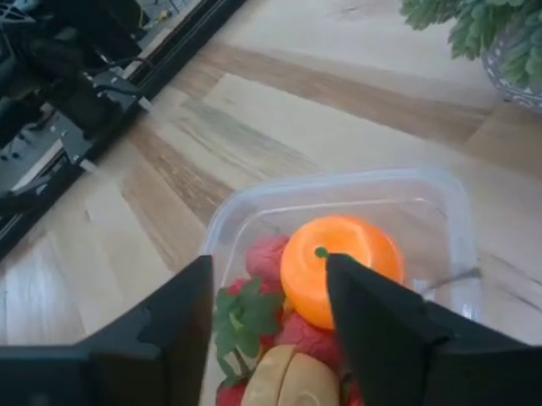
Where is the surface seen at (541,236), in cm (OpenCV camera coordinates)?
(11.7, 1.5, 17.1)

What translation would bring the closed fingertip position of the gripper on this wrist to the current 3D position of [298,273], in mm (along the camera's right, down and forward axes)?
(12, 11, 52)

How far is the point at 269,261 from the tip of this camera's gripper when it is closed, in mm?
84

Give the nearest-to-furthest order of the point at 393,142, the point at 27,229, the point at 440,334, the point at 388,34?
the point at 440,334
the point at 393,142
the point at 388,34
the point at 27,229

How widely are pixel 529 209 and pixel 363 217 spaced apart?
7.5 cm

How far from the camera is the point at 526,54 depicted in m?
0.138

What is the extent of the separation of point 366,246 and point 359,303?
73 mm

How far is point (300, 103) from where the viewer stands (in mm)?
308

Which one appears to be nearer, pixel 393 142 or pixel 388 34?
pixel 393 142

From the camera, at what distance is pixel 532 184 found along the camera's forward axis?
185 mm

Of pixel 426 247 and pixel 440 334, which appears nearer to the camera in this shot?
pixel 440 334

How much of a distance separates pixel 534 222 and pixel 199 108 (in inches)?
12.32

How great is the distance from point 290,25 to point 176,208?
0.756ft

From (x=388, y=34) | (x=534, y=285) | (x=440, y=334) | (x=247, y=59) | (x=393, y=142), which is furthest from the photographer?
(x=247, y=59)

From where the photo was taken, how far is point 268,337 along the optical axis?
0.538ft

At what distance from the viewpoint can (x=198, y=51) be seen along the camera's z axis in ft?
1.577

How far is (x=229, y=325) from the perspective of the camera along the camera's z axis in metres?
0.168

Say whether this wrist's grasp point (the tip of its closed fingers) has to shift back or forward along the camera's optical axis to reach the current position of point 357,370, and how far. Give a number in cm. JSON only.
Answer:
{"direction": "back", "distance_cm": 2.2}

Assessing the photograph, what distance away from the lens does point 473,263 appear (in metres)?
0.126

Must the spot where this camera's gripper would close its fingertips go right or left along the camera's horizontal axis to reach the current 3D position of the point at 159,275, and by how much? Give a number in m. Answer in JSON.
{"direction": "left", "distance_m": 0.087}

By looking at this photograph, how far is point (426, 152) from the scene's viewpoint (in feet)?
0.730

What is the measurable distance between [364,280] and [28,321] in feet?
1.210

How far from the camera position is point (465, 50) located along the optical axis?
157 mm

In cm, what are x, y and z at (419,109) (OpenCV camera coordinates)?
(9.4, -5.9, 24.3)

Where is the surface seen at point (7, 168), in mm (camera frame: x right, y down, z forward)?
(-2701, -353, 3499)

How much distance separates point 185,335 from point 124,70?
1.849 feet
